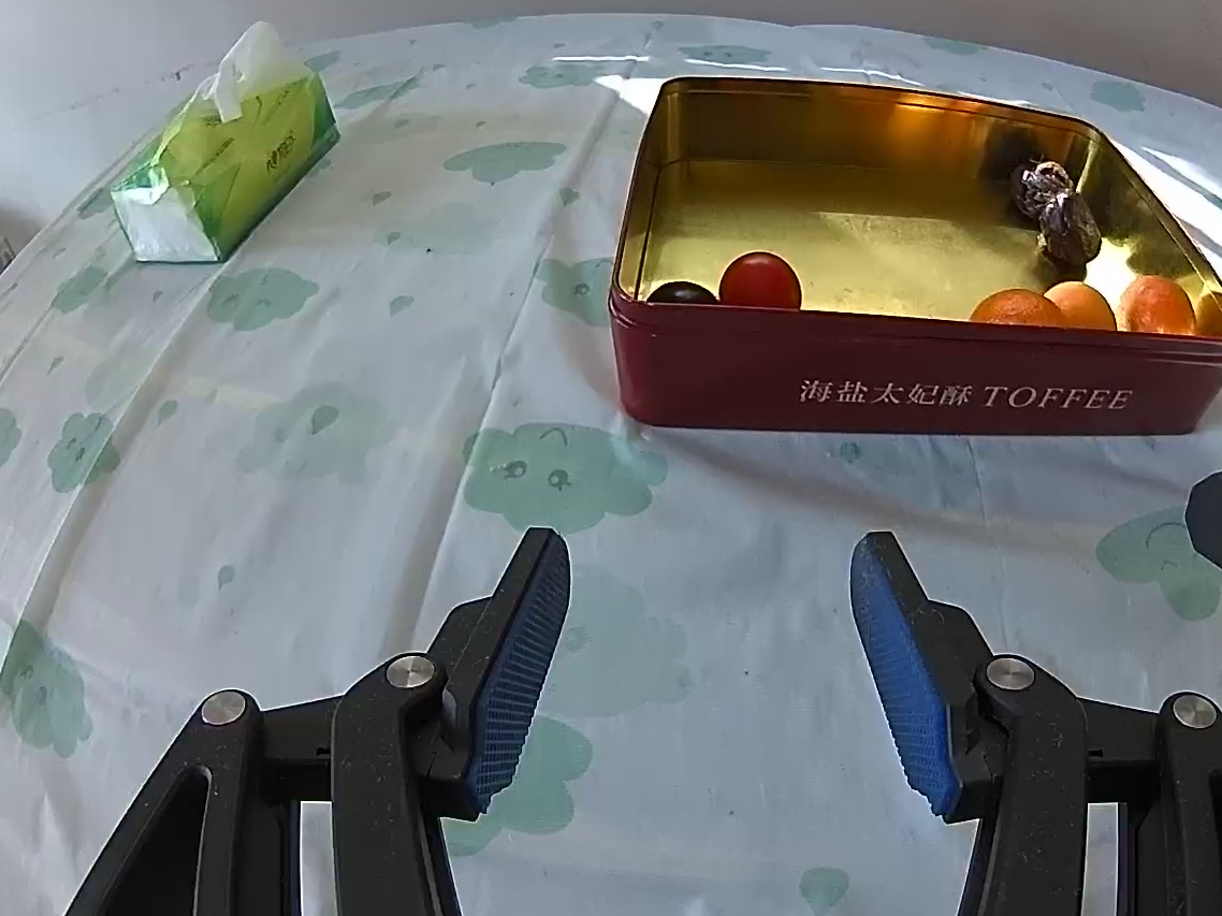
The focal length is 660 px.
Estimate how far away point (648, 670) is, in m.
0.16
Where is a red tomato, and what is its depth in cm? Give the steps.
Position in the image: (759, 281)
Edge pixels: (722, 276), (799, 281)
Size in pixels = √((799 - 722)² + (281 - 276)²) = 77 px
True size ≈ 2.8 cm
Depth = focal length · true size / size in pixels = 660 · 2.8 / 77 = 24.0 cm
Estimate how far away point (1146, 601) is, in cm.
16.9
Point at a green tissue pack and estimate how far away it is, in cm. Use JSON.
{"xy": [259, 121], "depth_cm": 29.8}
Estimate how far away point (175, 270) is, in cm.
28.4
